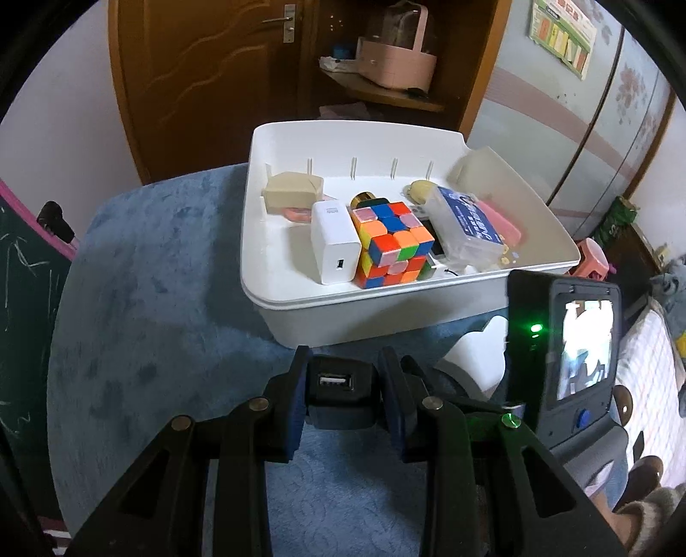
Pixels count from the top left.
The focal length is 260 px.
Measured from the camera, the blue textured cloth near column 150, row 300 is 20.0 cm away.
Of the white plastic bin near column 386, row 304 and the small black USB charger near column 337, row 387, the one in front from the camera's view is the small black USB charger.
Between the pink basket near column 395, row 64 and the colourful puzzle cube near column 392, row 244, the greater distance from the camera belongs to the pink basket.
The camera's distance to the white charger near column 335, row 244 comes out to 19.4 cm.
